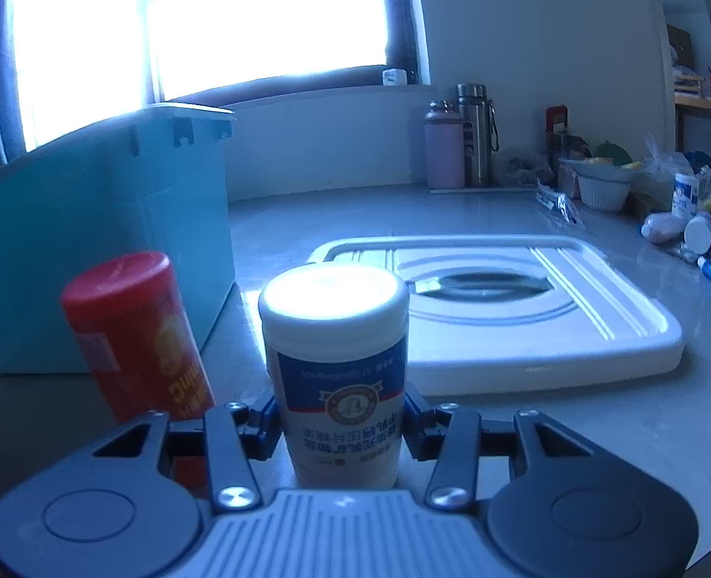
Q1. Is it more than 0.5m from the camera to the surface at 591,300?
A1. No.

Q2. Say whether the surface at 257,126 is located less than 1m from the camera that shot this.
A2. Yes.

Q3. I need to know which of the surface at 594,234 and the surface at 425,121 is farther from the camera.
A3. The surface at 425,121.

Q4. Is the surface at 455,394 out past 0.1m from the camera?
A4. Yes.

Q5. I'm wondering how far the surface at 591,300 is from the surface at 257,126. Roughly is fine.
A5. ~0.74m.

